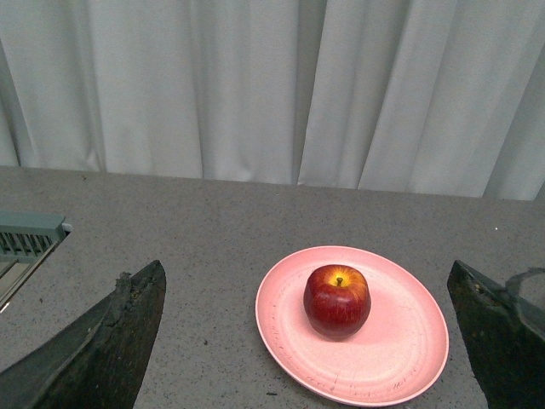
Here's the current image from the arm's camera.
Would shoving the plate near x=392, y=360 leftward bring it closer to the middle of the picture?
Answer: yes
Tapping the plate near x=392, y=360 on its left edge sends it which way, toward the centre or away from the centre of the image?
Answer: away from the centre
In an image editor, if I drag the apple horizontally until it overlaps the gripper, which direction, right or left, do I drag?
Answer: left
